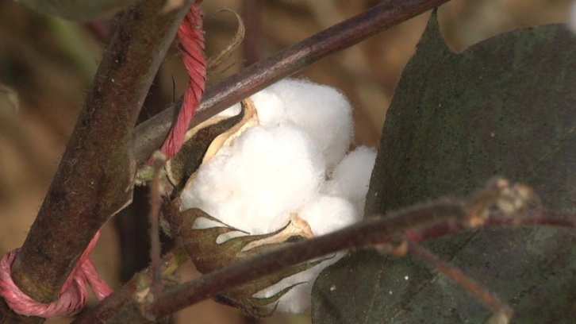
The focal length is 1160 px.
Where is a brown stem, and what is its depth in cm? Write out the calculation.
Position in the image: (155, 224)
Edge pixels: (155, 297), (157, 151)
Apparent size = √((157 - 155)² + (297 - 151)²) = 146 px
True size ≈ 3.4 cm
Depth = focal length × true size / apparent size = 1160 × 3.4 / 146 = 27.0 cm
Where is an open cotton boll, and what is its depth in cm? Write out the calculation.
Position in the image: (259, 179)
Edge pixels: (182, 210), (320, 152)
Apparent size = √((320 - 182)² + (210 - 152)²) = 150 px
True size ≈ 4.3 cm
Depth = focal length × true size / apparent size = 1160 × 4.3 / 150 = 33.3 cm
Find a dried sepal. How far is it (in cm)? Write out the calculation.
Position in the image: (238, 252)
Edge pixels: (179, 233), (303, 283)
Apparent size = √((303 - 179)² + (283 - 233)²) = 134 px
True size ≈ 3.7 cm
Depth = focal length × true size / apparent size = 1160 × 3.7 / 134 = 32.0 cm
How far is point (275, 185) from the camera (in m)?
0.33
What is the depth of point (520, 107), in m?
0.30
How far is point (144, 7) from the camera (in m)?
0.27
